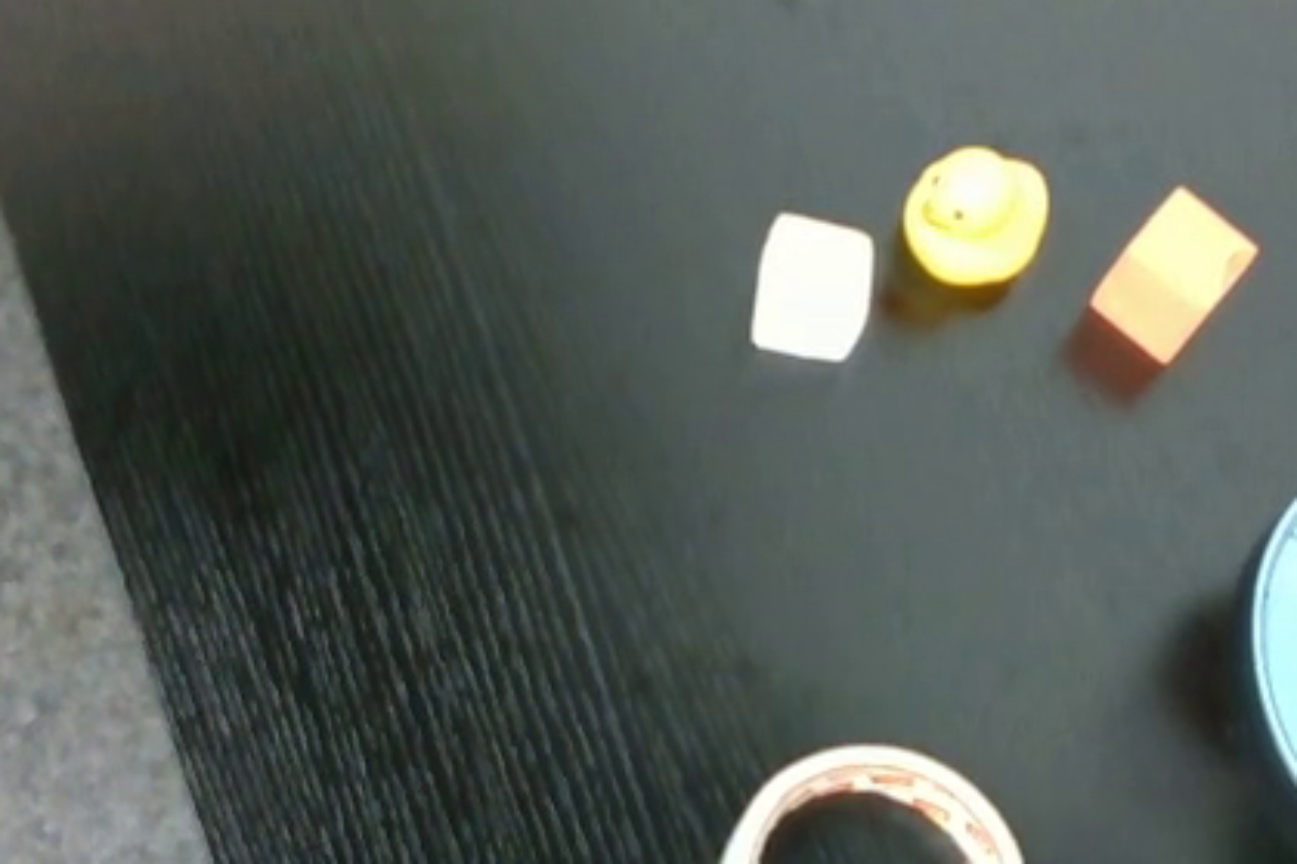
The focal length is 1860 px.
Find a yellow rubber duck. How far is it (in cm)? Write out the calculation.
Location: (973, 215)
Edges: (951, 282), (998, 154)
Apparent size = √((998 − 951)² + (282 − 154)²) = 136 px
True size ≈ 4.6 cm
Depth = focal length × true size / apparent size = 1860 × 4.6 / 136 = 62.9 cm
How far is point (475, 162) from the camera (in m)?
0.623
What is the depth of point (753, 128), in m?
0.659
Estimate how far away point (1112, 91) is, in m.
0.714
